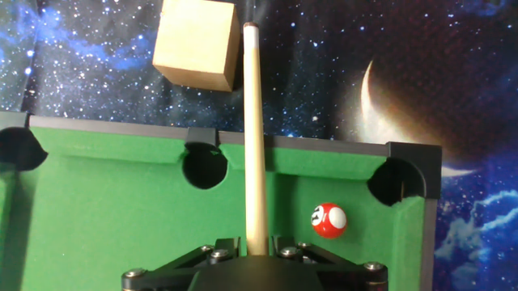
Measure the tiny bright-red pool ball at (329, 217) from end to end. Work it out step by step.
Physical span ~ 2.4 cm
Edges: (329, 203), (329, 238)
Span in the image = 238 - 203 = 35 px
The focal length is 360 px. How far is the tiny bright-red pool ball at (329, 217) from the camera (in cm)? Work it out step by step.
Depth = focal length * physical span / span in the image = 360 * 2.4 / 35 = 24.7 cm
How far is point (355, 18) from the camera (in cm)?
34.8
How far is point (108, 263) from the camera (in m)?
0.280
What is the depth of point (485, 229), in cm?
32.4
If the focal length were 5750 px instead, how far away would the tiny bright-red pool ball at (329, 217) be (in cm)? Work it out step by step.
Depth = focal length * physical span / span in the image = 5750 * 2.4 / 35 = 394.3 cm
